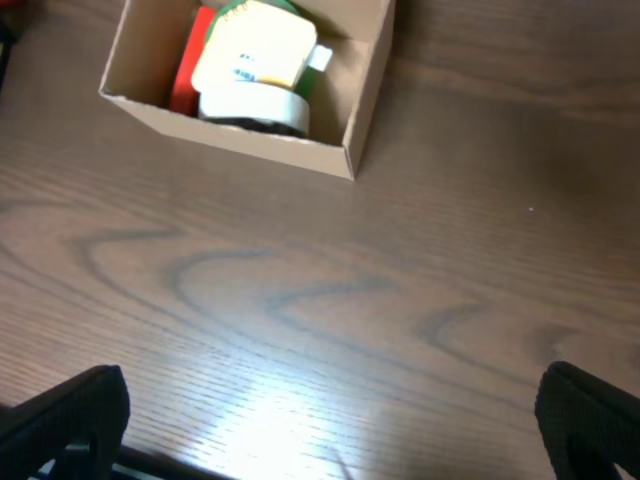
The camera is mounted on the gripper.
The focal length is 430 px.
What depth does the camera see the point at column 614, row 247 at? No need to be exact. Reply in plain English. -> About 0.36 metres from the camera.
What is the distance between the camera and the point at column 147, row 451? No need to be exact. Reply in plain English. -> About 0.39 metres from the camera.
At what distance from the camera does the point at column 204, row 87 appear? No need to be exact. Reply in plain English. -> 0.30 metres, roughly.
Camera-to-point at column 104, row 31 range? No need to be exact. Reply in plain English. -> Roughly 0.44 metres.
